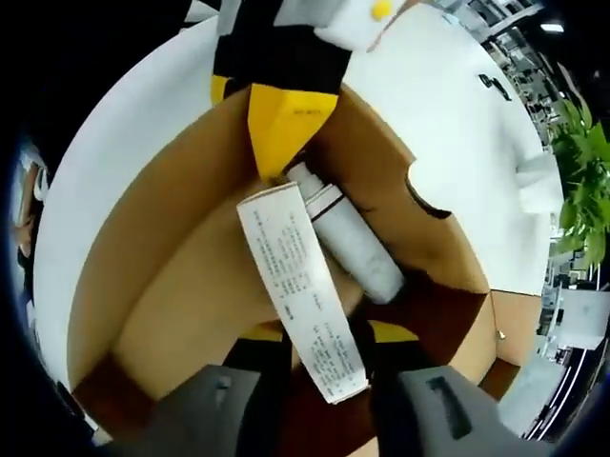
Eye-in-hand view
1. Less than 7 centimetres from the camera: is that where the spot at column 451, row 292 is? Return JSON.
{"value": false}
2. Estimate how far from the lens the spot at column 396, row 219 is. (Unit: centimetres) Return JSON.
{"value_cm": 10.8}
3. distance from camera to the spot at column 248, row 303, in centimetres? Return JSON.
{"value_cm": 13.8}
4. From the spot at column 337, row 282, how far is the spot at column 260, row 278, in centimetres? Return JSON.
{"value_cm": 5.8}
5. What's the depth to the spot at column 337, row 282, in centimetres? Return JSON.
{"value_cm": 15.1}
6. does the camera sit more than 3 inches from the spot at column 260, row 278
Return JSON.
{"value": true}
